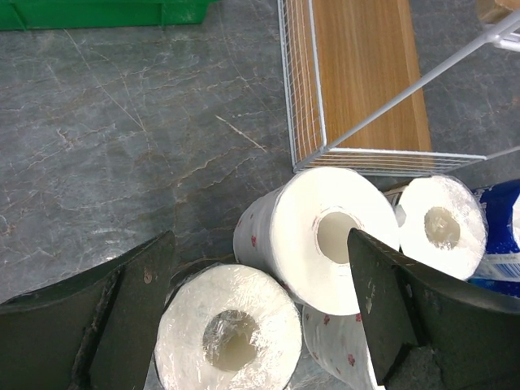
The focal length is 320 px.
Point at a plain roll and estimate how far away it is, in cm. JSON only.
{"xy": [291, 235], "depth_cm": 22.3}
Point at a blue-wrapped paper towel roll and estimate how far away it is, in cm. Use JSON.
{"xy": [499, 199], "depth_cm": 31.8}
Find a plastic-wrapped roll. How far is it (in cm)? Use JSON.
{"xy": [437, 211], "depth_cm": 28.3}
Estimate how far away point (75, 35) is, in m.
0.32
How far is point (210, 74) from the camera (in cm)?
35.2
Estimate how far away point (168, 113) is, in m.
0.33
